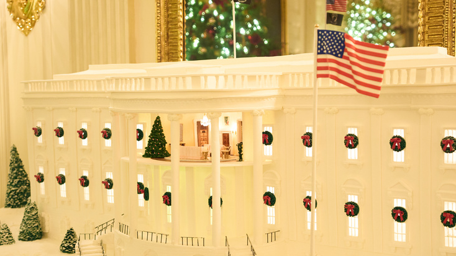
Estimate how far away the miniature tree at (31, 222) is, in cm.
220.0
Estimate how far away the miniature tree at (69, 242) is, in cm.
193.9
